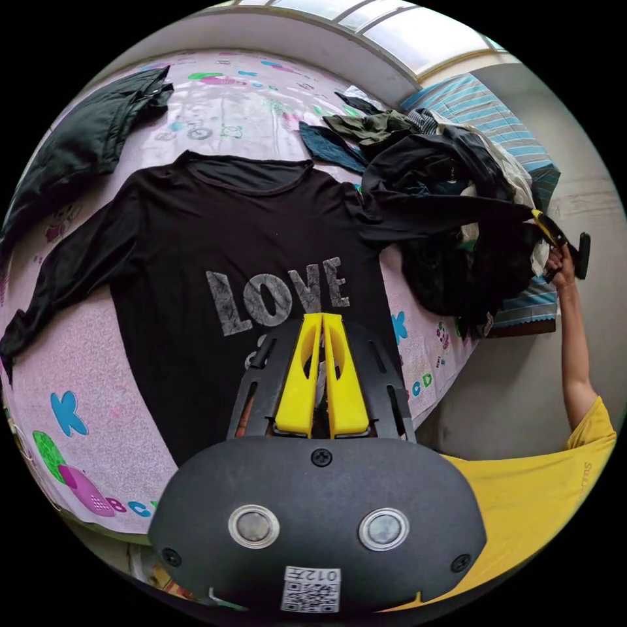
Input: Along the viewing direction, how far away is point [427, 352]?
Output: 560 millimeters
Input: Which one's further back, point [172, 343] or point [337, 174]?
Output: Point [337, 174]
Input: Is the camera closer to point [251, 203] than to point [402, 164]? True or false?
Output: True
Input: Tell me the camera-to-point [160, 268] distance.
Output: 214 millimeters
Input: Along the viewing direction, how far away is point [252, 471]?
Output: 42 millimeters
